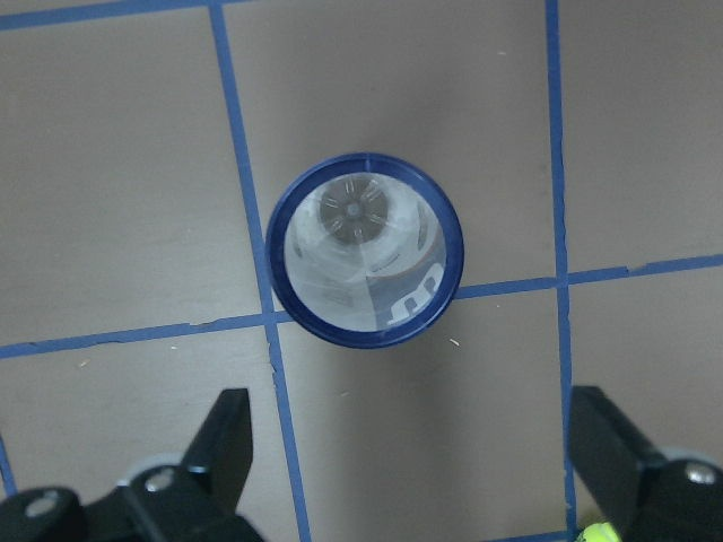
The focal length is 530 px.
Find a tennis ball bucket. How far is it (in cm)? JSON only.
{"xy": [332, 232], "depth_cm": 39.4}
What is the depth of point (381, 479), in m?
0.448
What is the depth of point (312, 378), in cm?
42.3
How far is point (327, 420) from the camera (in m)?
0.432
